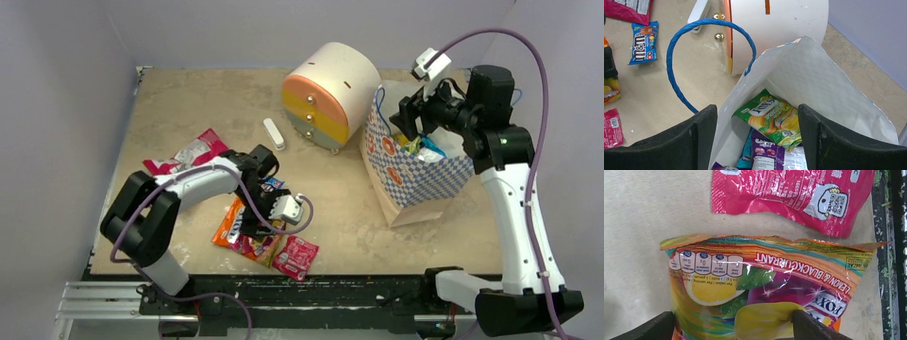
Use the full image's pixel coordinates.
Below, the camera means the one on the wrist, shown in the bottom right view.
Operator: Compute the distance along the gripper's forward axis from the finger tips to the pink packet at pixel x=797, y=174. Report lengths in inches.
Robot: 2.0 inches.
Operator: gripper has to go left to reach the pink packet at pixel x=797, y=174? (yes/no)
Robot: No.
